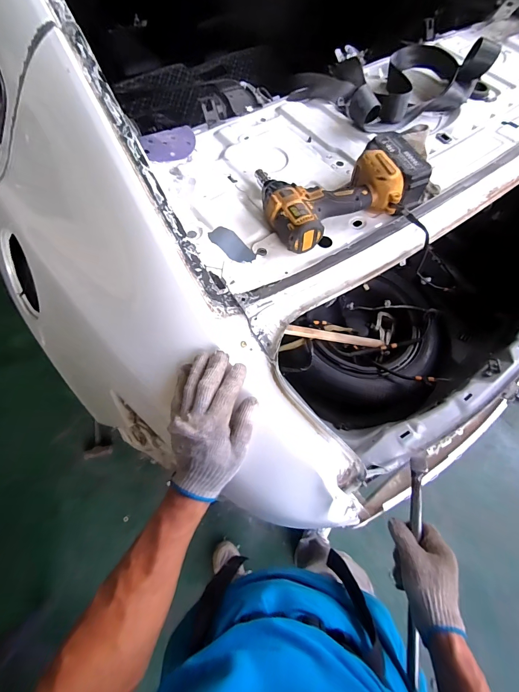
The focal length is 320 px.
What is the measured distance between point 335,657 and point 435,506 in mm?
1306

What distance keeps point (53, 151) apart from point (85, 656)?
2.065 ft

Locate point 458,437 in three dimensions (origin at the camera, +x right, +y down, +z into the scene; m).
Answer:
(0.596, 0.274, 0.955)

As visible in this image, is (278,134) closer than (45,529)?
Yes

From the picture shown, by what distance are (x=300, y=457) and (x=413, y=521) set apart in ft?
0.707

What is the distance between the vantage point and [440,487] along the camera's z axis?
1387 millimetres

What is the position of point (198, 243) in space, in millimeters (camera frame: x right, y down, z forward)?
(-91, -154, 478)

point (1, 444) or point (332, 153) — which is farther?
point (1, 444)

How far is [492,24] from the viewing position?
917 mm

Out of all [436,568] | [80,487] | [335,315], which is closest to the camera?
[436,568]

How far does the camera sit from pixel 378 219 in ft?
1.736

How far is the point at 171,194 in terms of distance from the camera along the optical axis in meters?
0.513

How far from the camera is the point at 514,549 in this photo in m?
1.302

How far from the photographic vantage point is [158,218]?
43.7cm

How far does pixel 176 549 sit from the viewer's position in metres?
0.367

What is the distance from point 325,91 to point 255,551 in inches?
57.24

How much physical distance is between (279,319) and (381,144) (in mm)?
319

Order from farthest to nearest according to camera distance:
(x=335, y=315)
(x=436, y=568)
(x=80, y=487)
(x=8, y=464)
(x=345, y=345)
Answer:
(x=8, y=464) → (x=80, y=487) → (x=335, y=315) → (x=345, y=345) → (x=436, y=568)

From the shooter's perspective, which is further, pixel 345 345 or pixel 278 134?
pixel 345 345

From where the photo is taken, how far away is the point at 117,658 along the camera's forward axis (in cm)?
32.0

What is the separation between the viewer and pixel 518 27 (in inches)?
35.55

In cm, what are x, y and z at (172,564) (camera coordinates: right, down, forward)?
(-9.9, 24.8, 36.2)

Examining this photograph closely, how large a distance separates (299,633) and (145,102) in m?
1.784
